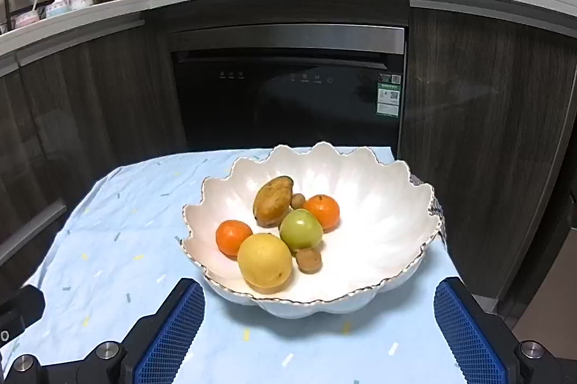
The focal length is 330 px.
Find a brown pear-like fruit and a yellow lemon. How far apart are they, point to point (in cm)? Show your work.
Brown pear-like fruit: at (272, 200), depth ~ 41.3 cm
Yellow lemon: at (264, 262), depth ~ 31.0 cm
Offset in the image plane ~ 5.7 cm
Depth offset = 41.3 - 31.0 = 10.3 cm
Total distance = sqrt(offset in the image plane**2 + depth offset**2) = sqrt(5.7**2 + 10.3**2) = 11.8 cm
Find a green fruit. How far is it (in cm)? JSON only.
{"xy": [301, 229], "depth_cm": 35.9}
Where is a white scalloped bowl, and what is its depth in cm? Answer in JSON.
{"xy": [368, 217], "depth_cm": 42.7}
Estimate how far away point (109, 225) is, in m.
0.429
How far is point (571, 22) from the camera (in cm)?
37.6
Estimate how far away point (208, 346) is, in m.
0.282
